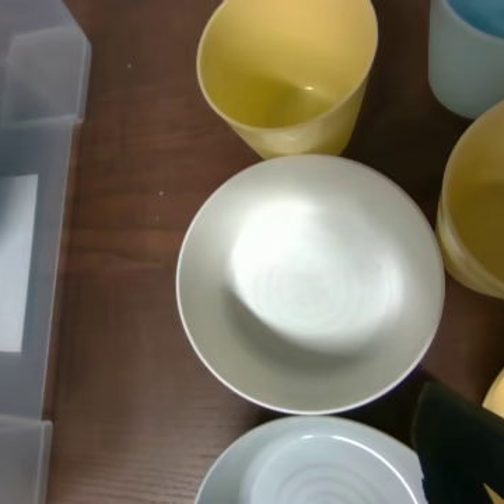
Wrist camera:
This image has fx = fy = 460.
the white bowl at [311, 270] est. width ... 118 millimetres.
